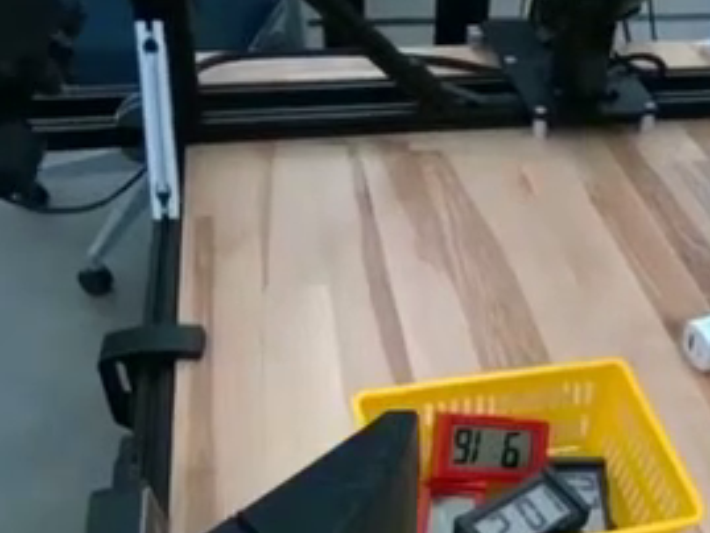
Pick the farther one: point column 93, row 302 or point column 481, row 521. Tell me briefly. I think point column 93, row 302.
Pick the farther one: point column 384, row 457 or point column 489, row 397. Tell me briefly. I think point column 489, row 397.
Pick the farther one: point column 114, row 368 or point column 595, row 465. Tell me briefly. I think point column 114, row 368.
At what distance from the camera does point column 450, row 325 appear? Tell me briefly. About 573 millimetres from the camera.
